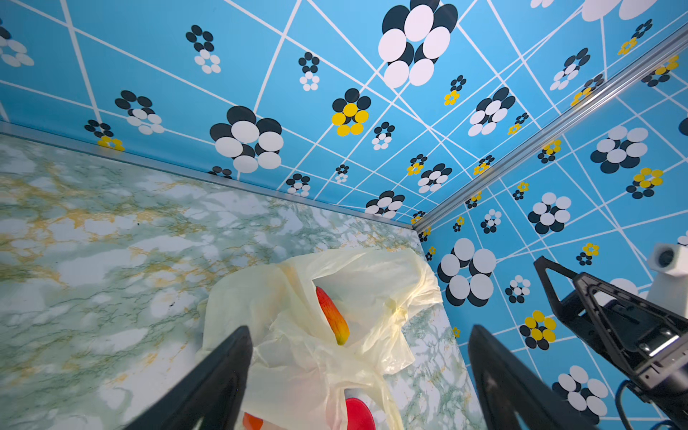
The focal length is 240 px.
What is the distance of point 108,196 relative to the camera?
0.416 meters

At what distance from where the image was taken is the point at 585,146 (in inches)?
26.70

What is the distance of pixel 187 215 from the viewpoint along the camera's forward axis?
1.575ft

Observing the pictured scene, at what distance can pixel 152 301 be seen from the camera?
14.96 inches

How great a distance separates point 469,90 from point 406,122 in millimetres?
162

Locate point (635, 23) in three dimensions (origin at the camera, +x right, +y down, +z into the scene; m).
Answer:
(0.626, -0.373, 0.540)

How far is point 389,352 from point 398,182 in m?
0.594

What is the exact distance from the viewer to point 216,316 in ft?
1.084

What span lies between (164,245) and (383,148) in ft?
1.709

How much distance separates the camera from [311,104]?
1.682 ft

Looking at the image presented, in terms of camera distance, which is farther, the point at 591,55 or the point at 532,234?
the point at 532,234

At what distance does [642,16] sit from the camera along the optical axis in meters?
0.532

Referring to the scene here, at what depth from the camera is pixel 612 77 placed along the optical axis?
0.645 metres

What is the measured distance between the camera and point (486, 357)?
8.2 cm

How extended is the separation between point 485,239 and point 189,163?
90.4cm

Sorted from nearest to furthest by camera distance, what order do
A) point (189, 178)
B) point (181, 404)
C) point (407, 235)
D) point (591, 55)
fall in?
point (181, 404), point (189, 178), point (591, 55), point (407, 235)

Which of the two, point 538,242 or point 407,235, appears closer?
point 538,242

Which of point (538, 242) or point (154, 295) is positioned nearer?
point (154, 295)

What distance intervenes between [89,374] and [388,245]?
0.697 meters

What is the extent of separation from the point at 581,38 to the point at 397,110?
1.421ft

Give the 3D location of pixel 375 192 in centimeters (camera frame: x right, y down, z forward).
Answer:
(5.6, -2.2, 80.8)

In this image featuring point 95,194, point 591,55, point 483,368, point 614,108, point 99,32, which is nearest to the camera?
point 483,368

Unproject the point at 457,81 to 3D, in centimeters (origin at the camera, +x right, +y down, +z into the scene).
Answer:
(22.6, -25.3, 55.5)
